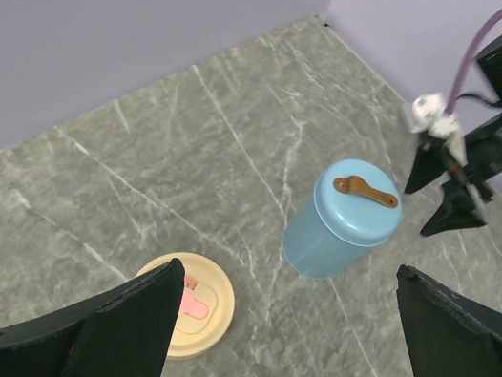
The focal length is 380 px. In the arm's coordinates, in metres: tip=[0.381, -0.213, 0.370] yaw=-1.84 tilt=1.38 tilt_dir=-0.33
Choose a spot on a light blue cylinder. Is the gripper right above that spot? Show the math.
Light blue cylinder: pixel (338, 225)
Going straight down, the gripper lands at: (205, 373)
Offset right in the image ≈ 0.110 m
Offset up in the image ≈ 0.141 m
Image right, in the arm's axes = (cos(yaw), sin(yaw)) = (cos(-1.84), sin(-1.84)) = (-0.266, -0.964)
Image up, in the arm's axes = (-sin(yaw), cos(yaw)) = (0.964, -0.266)
Move = offset right · image right + offset up · image up = 0.110 · (-0.266, -0.964) + 0.141 · (0.964, -0.266) = (0.107, -0.144) m
Target = tip + move = (0.381, -0.213) + (0.107, -0.144) = (0.488, -0.357) m
Distance to move = √(0.107² + (-0.144)²) = 0.179 m
Lined up (within 0.02 m)? 0.179 ≥ 0.02, so no
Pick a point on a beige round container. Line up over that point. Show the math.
Beige round container: pixel (208, 301)
Going straight down, the gripper lands at: (205, 373)
Offset right in the image ≈ -0.012 m
Offset up in the image ≈ 0.068 m
Image right, in the arm's axes = (cos(yaw), sin(yaw)) = (cos(-1.84), sin(-1.84)) = (-0.266, -0.964)
Image up, in the arm's axes = (-sin(yaw), cos(yaw)) = (0.964, -0.266)
Move = offset right · image right + offset up · image up = -0.012 · (-0.266, -0.964) + 0.068 · (0.964, -0.266) = (0.069, -0.007) m
Target = tip + move = (0.381, -0.213) + (0.069, -0.007) = (0.450, -0.220) m
Distance to move = √(0.069² + (-0.007)²) = 0.069 m
Lined up before the move (within 0.02 m)? 0.069 ≥ 0.02, so no
